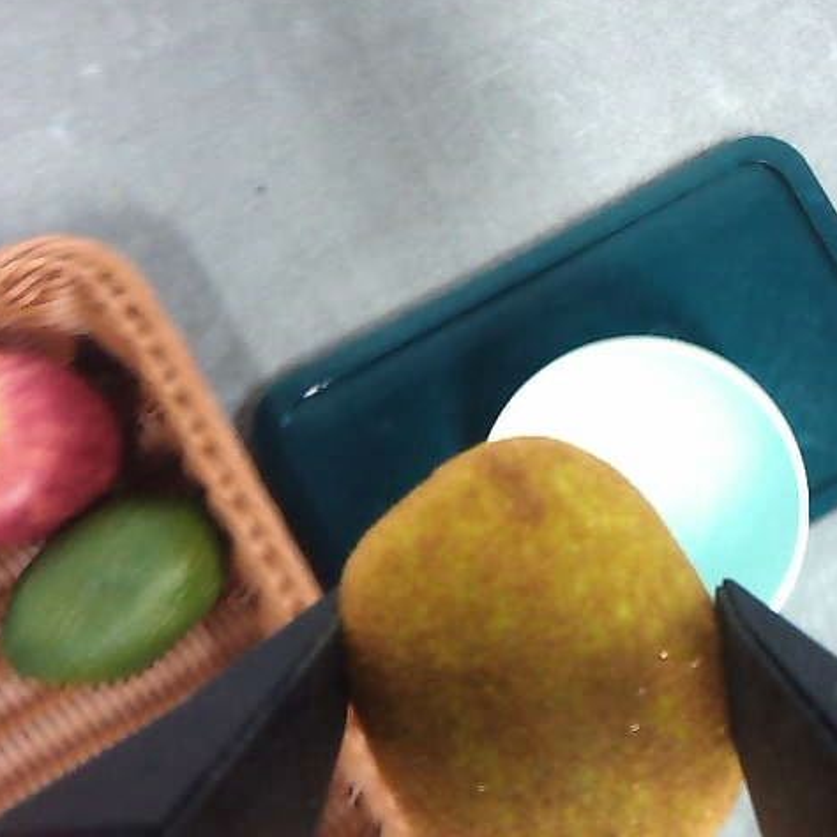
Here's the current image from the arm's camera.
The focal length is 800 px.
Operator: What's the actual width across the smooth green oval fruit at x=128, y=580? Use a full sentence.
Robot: The smooth green oval fruit at x=128, y=580 is approximately 0.054 metres in width.
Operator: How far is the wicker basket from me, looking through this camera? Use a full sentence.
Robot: The estimated depth of the wicker basket from the camera is 0.286 metres.
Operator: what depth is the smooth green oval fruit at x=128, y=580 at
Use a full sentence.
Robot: Seen from the camera, the smooth green oval fruit at x=128, y=580 lies at a depth of 0.270 metres.
